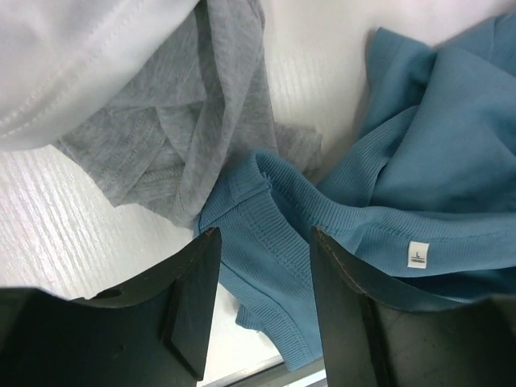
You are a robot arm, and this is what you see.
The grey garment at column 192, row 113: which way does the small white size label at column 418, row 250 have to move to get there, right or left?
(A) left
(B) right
A

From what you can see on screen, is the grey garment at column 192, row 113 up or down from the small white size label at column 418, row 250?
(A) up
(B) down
A

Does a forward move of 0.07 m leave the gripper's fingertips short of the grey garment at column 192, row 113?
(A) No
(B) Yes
A

